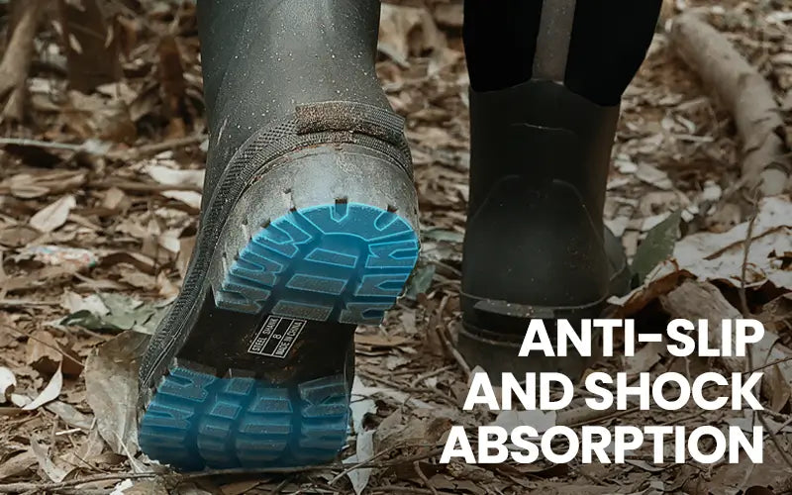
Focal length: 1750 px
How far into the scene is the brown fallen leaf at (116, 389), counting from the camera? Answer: 1.029 m
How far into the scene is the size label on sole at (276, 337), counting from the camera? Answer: 0.877 m
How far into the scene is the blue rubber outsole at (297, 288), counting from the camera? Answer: 0.847 m
